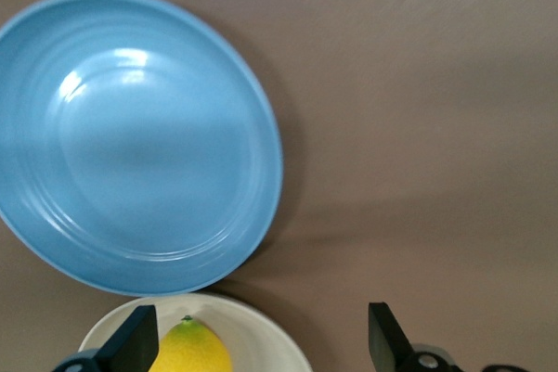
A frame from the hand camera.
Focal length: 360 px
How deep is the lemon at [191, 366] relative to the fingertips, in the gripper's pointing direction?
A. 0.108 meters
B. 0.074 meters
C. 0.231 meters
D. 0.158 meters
B
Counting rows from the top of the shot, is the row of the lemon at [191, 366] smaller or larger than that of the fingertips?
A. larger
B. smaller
A
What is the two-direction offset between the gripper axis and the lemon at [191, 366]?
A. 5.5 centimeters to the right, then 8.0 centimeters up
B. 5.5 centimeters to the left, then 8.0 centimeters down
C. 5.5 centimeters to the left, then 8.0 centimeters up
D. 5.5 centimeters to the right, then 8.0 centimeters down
B
